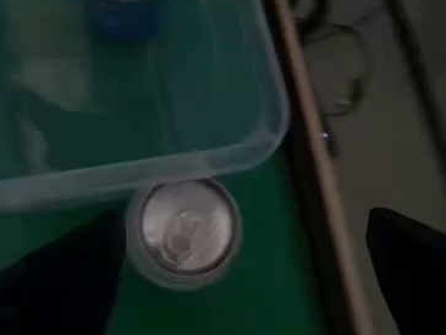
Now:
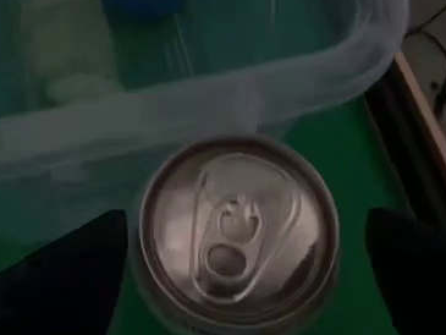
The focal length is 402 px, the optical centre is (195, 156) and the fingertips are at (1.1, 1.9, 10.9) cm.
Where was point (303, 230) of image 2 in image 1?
[221, 229]
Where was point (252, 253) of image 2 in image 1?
[194, 240]
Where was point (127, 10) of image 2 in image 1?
[110, 33]
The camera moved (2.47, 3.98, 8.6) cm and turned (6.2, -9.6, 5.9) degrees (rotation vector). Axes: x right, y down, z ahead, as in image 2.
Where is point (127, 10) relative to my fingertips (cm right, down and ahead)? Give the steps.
In image 1: (110, 33)
Lens distortion: small
Corrected for the turn = (110, 33) rotated by (-6.2, 9.6, -5.9) degrees = (170, 87)
Parallax in y = 87 − 10 = 77 px
Pixels from centre = 87 − 156 = -69 px
Depth = (focal length × move down − pixels from centre × move ahead) ÷ parallax = (402 × 3.98 − (-69) × 8.6) ÷ 77 = (1599.96 − (-593.4)) ÷ 77 = 2193.36 ÷ 77 = 28.5 cm
Right of the camera = (x − centre x) × depth ÷ focal length = (127 − 195) × 28.5 ÷ 402 = -4.8 cm
Down from the camera = (y − centre y) × depth ÷ focal length = (10 − 156) × 28.5 ÷ 402 = -10.4 cm
From the fingertips = (right, down, depth) − fingertips = (-4.8, -10.4, 28.5) − (1.1, 1.9, 10.9) = (-5.9, -12.3, 17.6) cm
Would the fingertips close on that exact spot? no
